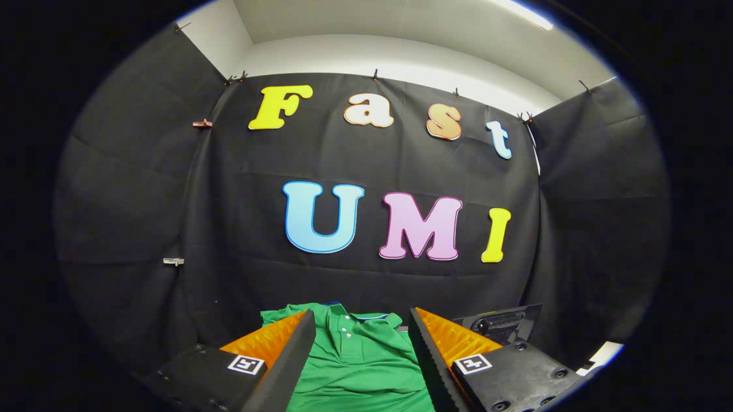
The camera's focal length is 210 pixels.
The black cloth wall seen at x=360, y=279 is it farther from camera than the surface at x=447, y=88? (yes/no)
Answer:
No.
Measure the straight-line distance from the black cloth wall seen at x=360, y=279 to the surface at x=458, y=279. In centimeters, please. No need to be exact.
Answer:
Approximately 53cm.
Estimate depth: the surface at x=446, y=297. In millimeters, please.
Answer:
Depth: 995mm.
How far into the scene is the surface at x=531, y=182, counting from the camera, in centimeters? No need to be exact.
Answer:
I'd say 113cm.
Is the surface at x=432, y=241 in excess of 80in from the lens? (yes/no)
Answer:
No.
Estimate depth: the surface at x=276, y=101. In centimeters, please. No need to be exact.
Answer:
Roughly 102cm.
